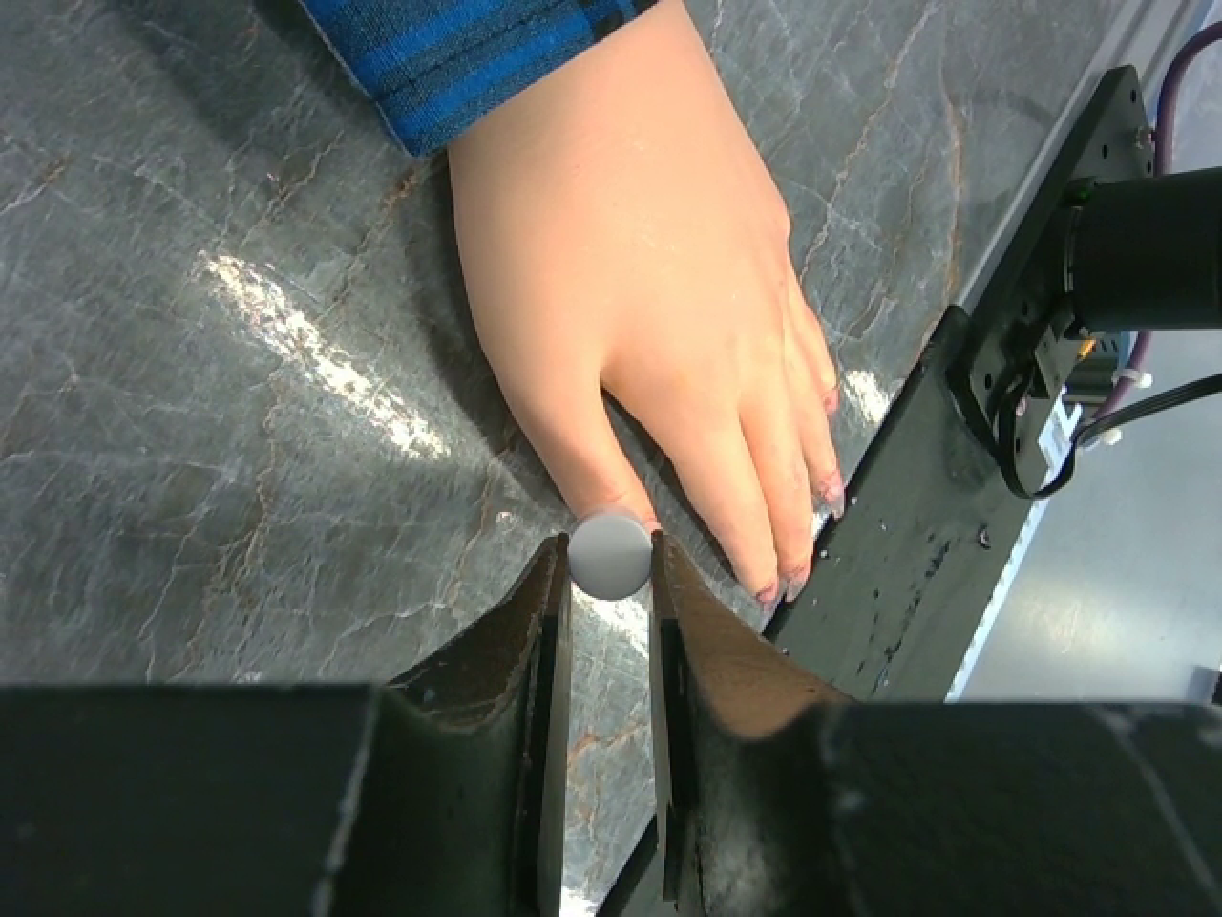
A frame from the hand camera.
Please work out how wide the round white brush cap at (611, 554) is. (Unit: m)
0.015 metres
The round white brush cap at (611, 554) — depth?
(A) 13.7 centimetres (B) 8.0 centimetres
A
